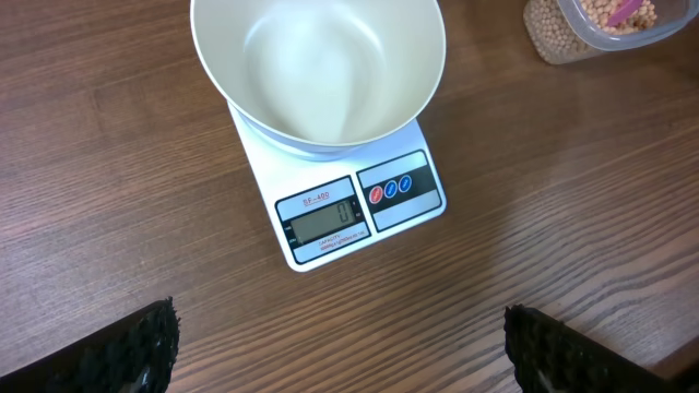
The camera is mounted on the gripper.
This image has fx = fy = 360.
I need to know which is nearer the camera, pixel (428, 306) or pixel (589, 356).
Pixel (589, 356)
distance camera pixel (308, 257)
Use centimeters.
28.7 centimetres
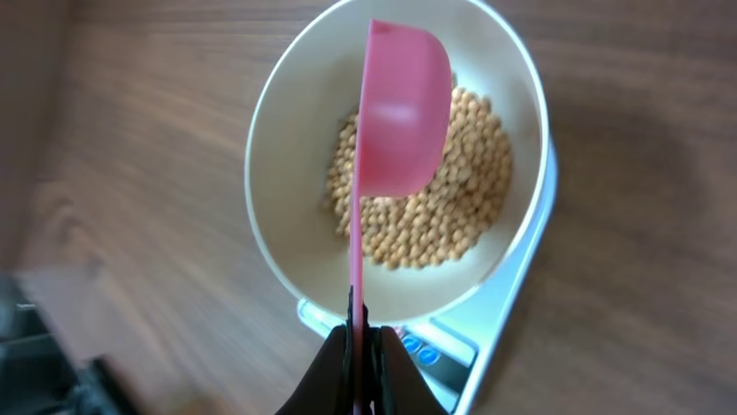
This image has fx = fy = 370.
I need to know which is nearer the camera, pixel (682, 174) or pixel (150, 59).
Pixel (682, 174)
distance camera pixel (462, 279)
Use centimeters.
17.9 centimetres
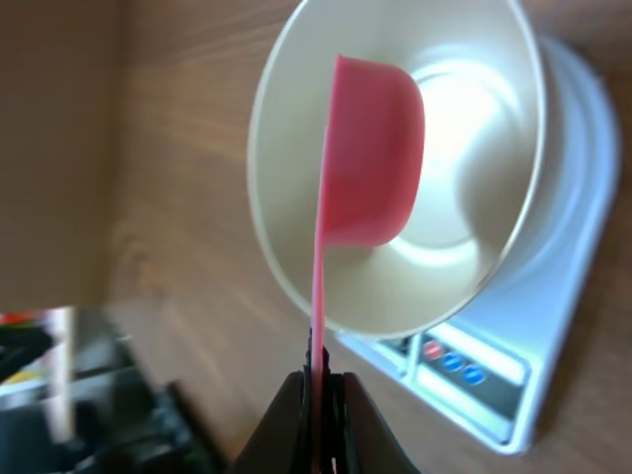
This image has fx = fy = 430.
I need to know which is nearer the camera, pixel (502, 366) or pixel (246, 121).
Pixel (502, 366)
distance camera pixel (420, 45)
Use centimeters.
21.5 centimetres
